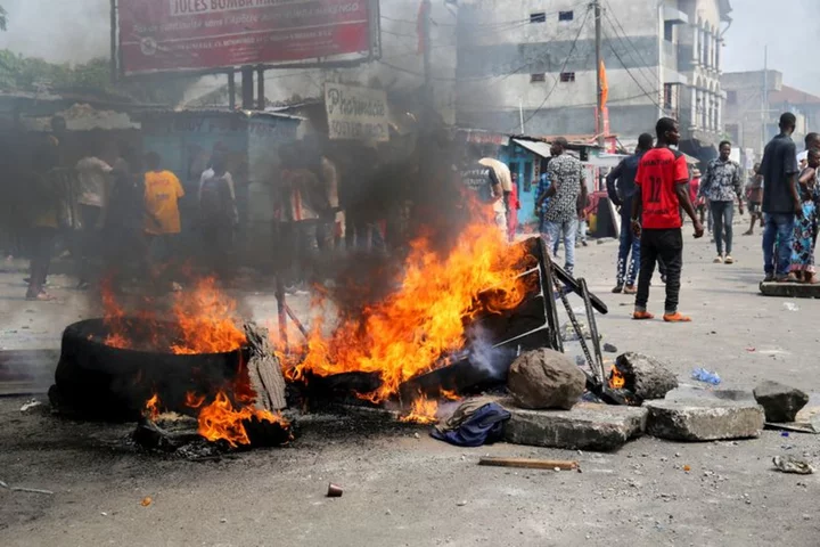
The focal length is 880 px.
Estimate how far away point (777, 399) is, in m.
5.098
